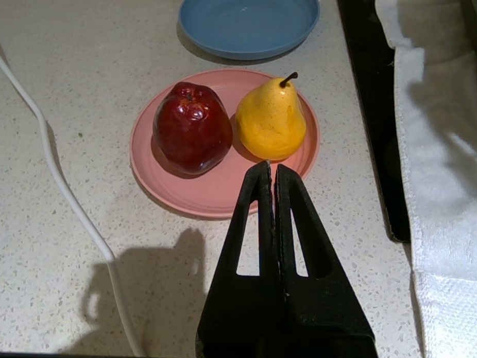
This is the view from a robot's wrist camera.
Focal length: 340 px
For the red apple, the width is 6.7 centimetres.
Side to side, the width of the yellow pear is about 6.2 centimetres.
